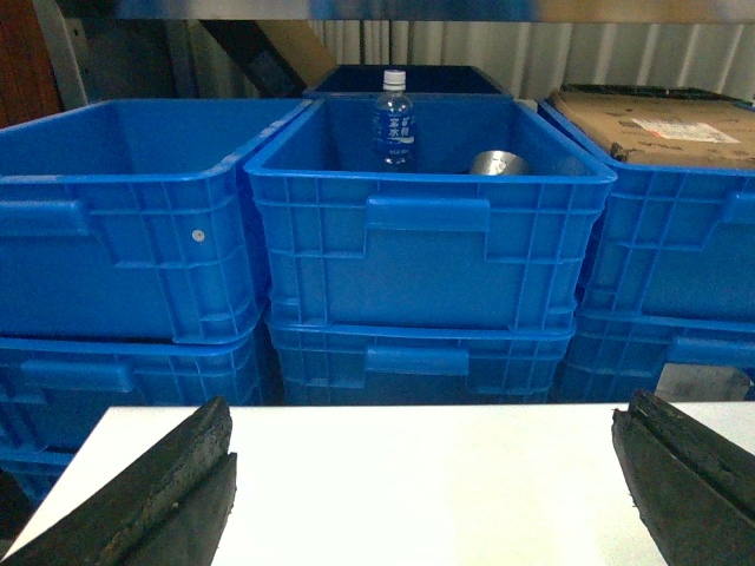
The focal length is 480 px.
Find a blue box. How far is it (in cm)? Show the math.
Location: (439, 247)
Edge pixels: (257, 206), (597, 215)
Size in the image = √((597 - 257)² + (215 - 206)²) = 340 px
Physical size ≈ 29.0 cm
Depth = focal length · physical size / size in the image = 480 · 29.0 / 340 = 40.9 cm
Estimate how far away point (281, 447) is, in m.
0.41
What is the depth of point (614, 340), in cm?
50.8
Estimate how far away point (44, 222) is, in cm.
37.3
